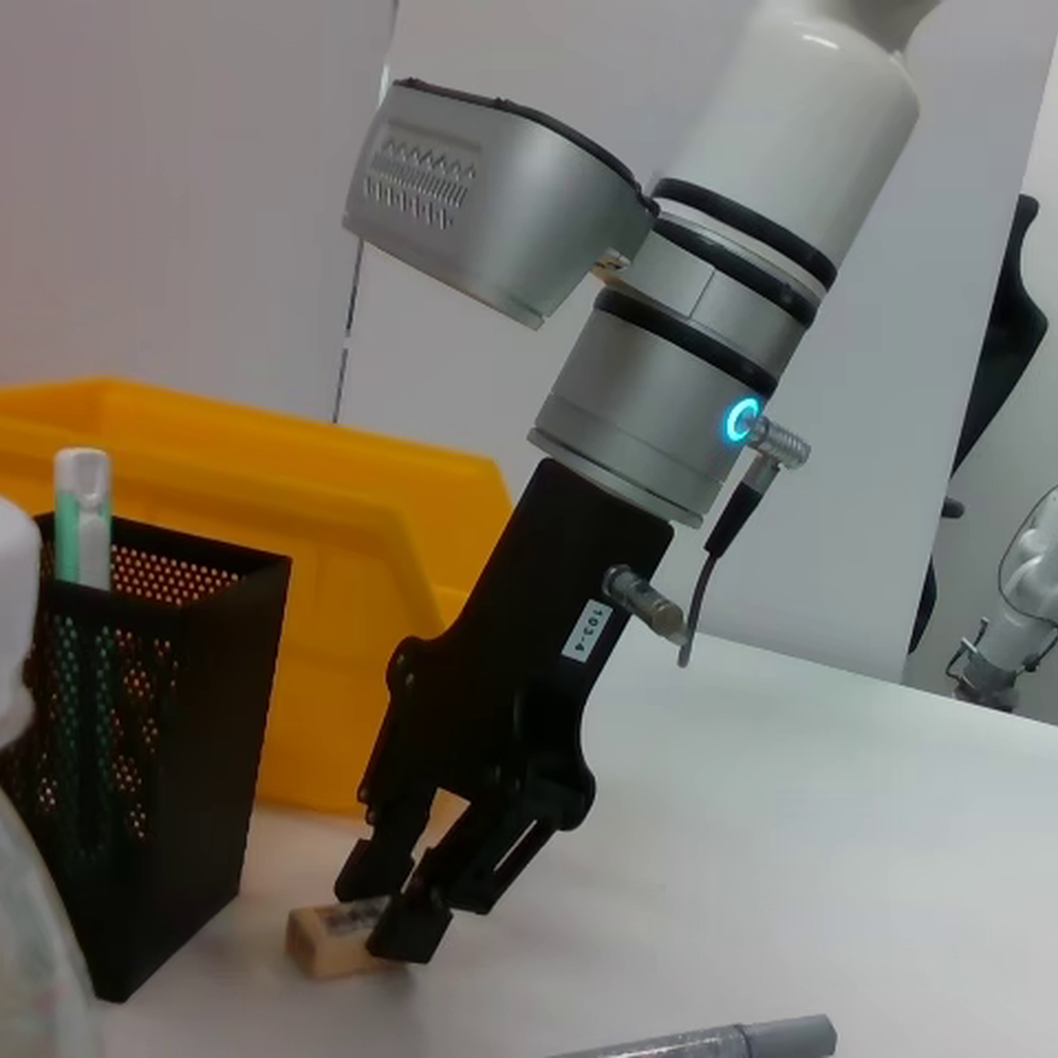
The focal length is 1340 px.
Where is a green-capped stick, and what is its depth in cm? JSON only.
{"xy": [82, 532], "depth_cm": 38.1}
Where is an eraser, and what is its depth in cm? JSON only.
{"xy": [342, 937], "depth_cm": 38.1}
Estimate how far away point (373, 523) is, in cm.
44.6
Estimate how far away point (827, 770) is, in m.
0.630
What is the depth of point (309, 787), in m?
0.481
